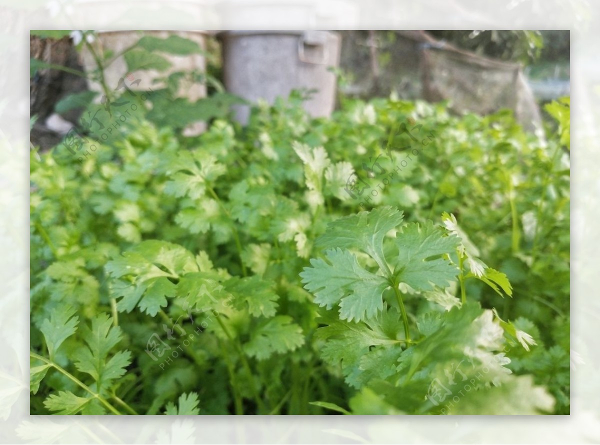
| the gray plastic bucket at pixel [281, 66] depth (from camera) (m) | 2.07 |
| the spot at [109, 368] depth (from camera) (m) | 1.08 |
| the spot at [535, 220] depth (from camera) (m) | 1.46 |
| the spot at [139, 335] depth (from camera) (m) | 1.29 |
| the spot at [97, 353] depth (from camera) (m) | 1.09 |
